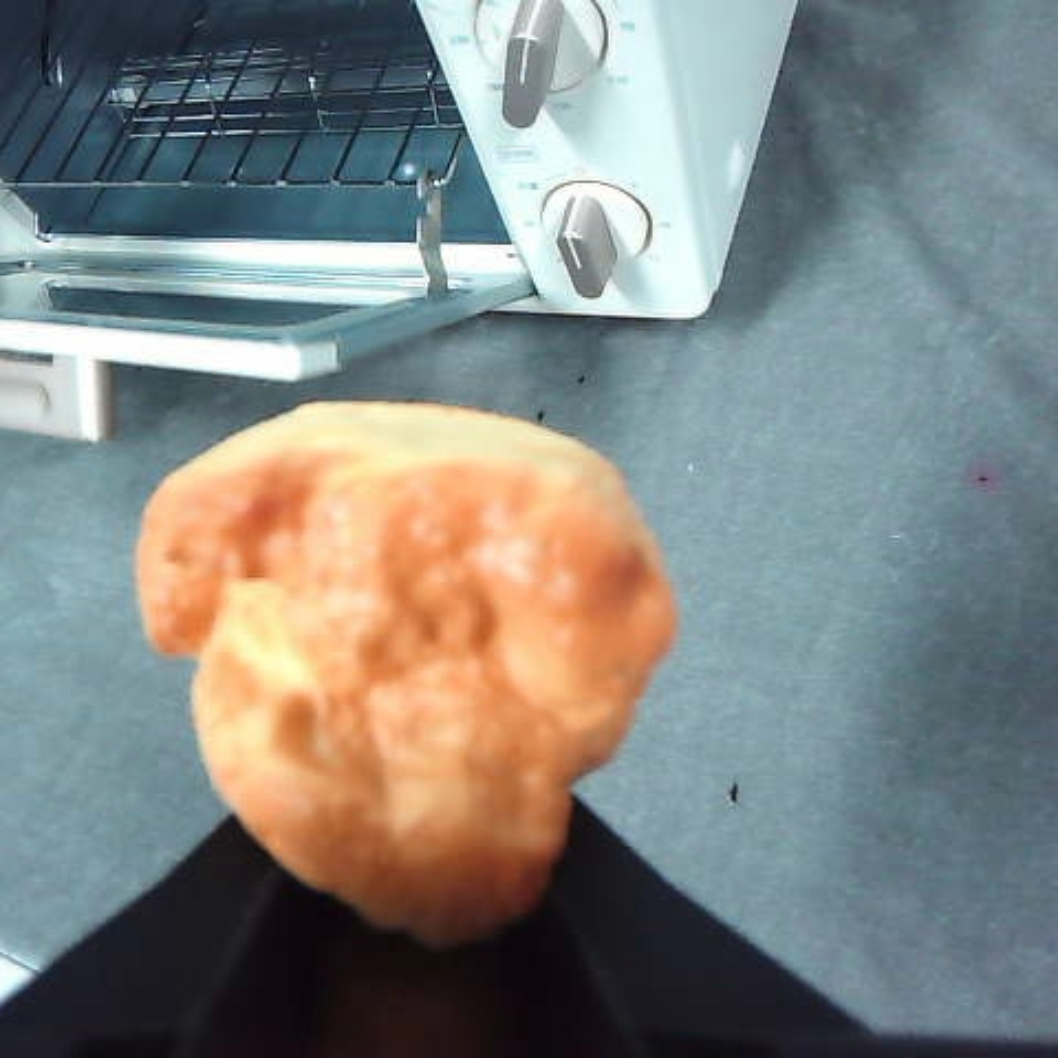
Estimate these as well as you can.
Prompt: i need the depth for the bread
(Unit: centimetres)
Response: 8.0 cm.

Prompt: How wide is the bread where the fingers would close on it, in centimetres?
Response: 4.4 cm.

